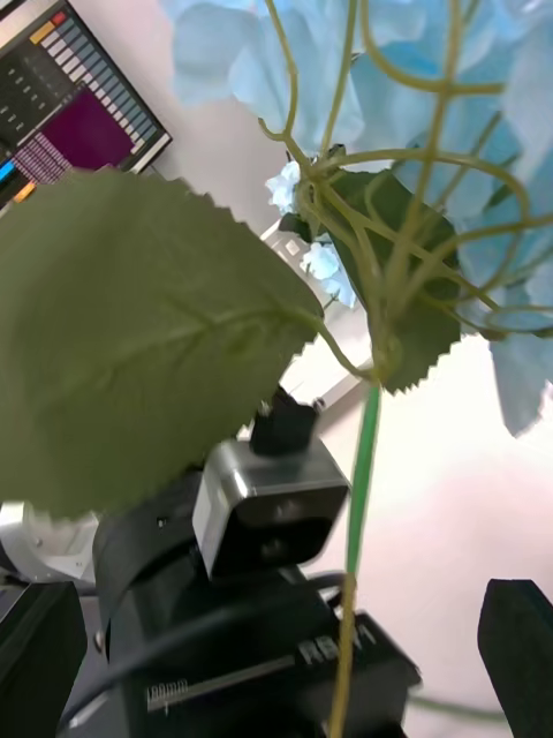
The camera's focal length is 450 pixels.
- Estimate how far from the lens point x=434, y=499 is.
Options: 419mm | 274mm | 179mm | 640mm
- 419mm
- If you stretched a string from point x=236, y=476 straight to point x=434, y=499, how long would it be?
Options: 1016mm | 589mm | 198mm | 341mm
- 341mm
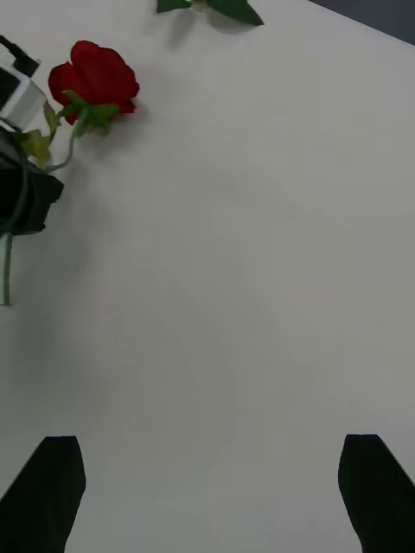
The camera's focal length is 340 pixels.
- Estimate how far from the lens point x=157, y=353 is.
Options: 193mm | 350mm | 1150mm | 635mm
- 350mm
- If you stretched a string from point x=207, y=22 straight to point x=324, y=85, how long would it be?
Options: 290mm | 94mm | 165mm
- 165mm
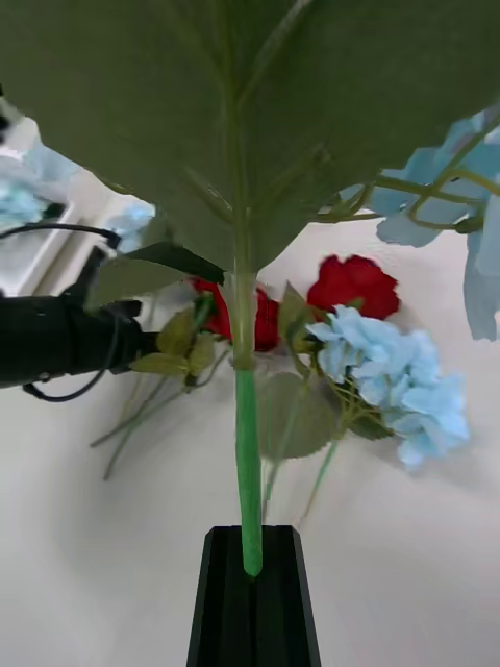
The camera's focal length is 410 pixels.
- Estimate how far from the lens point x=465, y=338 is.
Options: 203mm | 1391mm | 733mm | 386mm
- 386mm
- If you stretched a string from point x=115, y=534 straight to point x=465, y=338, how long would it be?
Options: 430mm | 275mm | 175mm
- 430mm
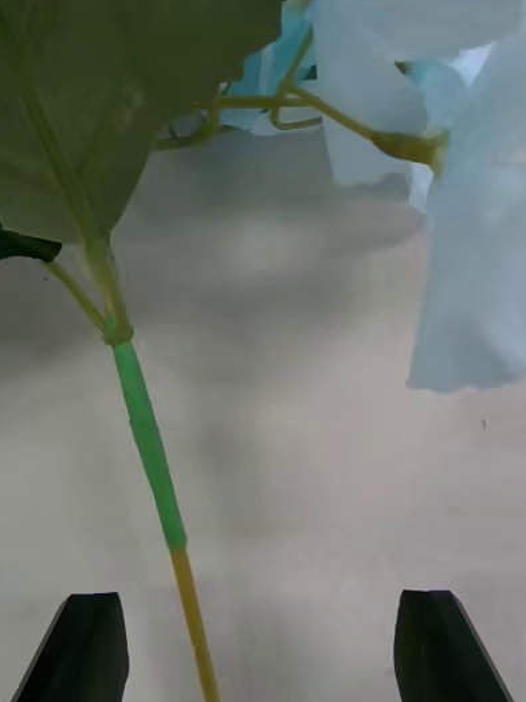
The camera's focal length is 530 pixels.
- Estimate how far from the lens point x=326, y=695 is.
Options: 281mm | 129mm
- 129mm
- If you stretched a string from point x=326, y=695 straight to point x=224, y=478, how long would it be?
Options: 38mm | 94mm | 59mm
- 59mm
